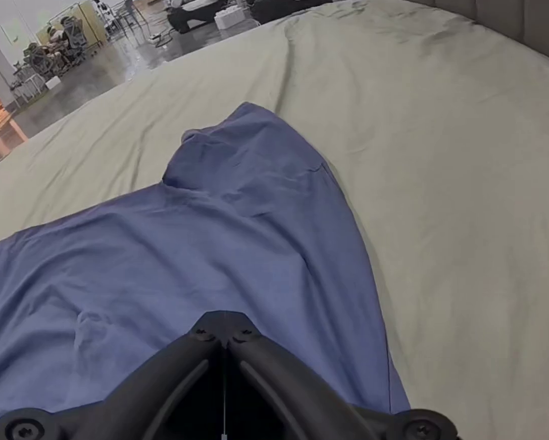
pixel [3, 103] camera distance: 4.33 m
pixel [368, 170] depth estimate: 0.32 m
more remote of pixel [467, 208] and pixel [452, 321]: Pixel [467, 208]
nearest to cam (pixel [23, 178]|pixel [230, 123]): Pixel [230, 123]
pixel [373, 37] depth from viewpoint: 0.56 m
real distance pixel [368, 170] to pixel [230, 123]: 0.21 m
